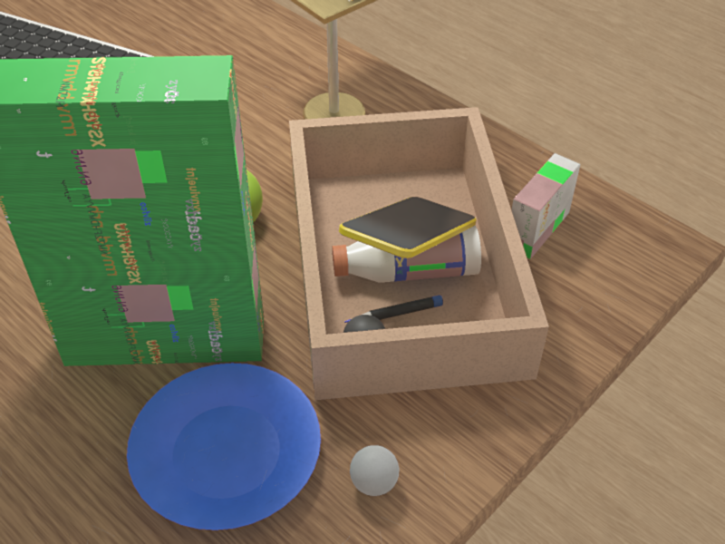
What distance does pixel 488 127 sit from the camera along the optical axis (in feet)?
3.516

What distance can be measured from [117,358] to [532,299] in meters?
0.374

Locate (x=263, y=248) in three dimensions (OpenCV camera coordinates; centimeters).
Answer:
(-10.1, -2.4, 93.9)

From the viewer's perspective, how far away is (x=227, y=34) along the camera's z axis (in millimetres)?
1198

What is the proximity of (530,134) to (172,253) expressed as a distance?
6.227ft

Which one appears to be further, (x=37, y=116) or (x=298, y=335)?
(x=298, y=335)

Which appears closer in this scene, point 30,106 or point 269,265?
point 30,106

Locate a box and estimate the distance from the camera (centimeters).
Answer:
(545, 202), 88.7 centimeters

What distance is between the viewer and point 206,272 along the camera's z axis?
752 millimetres

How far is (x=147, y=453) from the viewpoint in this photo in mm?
762

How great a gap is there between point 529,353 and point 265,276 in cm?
27.5

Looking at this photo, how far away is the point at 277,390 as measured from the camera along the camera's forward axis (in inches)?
31.64

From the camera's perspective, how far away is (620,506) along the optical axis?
5.749 feet

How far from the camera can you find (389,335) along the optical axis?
2.523 feet

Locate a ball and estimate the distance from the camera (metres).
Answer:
(374, 471), 0.725 metres

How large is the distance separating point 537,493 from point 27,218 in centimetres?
130.8

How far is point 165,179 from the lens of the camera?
0.676m

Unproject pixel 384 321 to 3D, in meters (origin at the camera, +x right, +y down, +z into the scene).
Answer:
(0.021, 0.047, 0.872)

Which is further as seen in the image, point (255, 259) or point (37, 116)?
point (255, 259)
